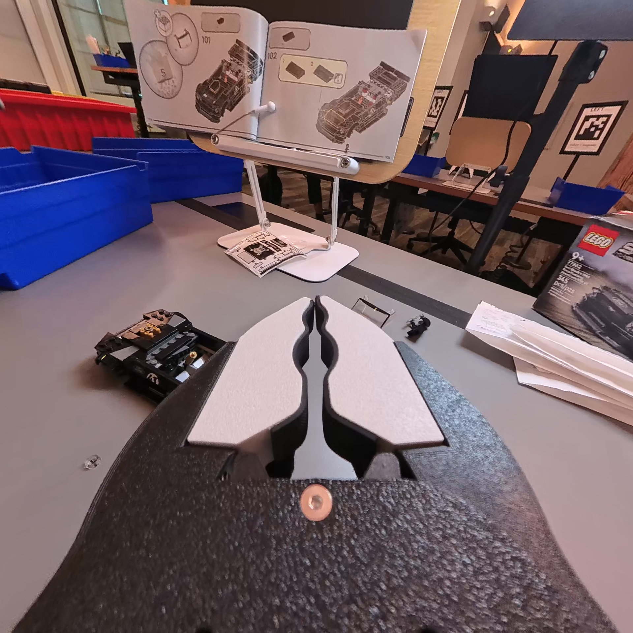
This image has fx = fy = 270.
Which would the camera see as farther away: the grey table seen at x=103, y=411 or the printed set box seen at x=596, y=274? printed set box
Which would the camera see as farther away: the point at x=583, y=366 or the instruction booklet seen at x=274, y=82? instruction booklet seen at x=274, y=82
Which would the camera see as farther away: the point at x=557, y=283 or the point at x=411, y=531? point at x=557, y=283
Which would the camera see as farther away: the point at x=499, y=175 or the point at x=337, y=418? point at x=499, y=175
Which would the camera see as farther away: the point at x=68, y=440 or the point at x=460, y=108? point at x=460, y=108
